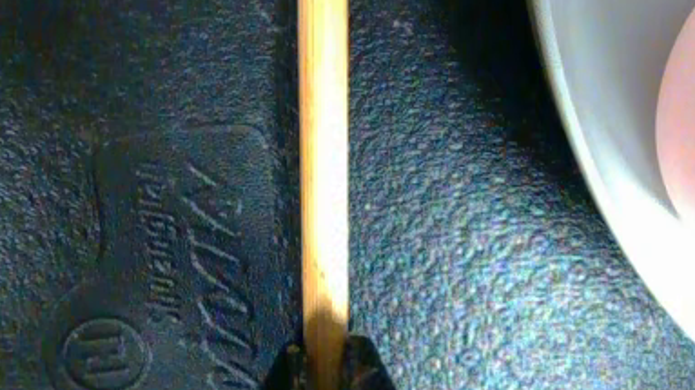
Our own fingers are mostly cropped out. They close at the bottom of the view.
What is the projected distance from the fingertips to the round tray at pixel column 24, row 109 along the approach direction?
About 1.3 cm.
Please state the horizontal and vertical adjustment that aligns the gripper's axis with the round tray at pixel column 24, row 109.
Left: 4.6 cm; up: 4.1 cm.
